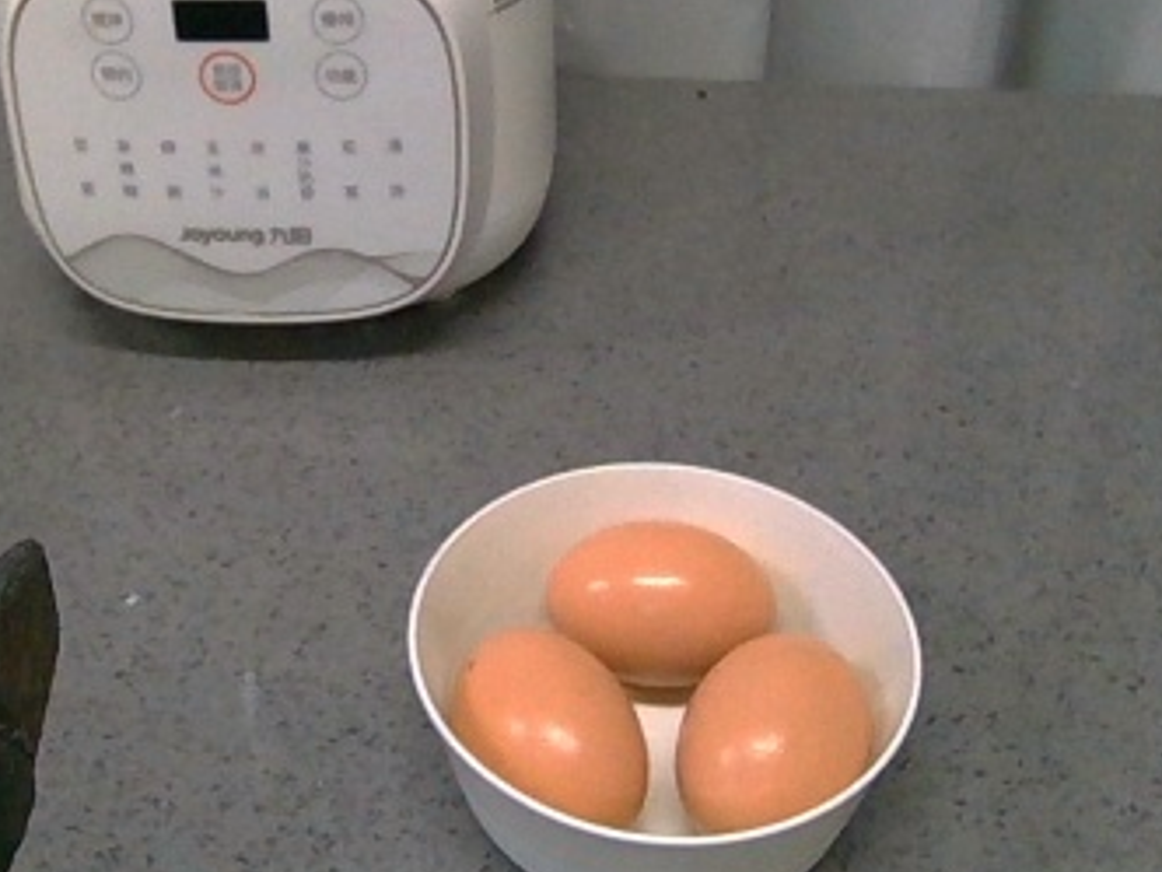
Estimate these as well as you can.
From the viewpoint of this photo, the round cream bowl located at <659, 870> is 0.290 metres away.
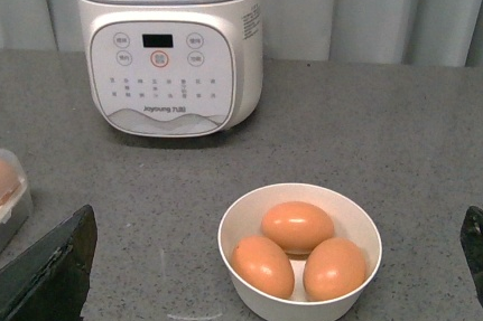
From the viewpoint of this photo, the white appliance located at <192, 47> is 0.436 metres away.
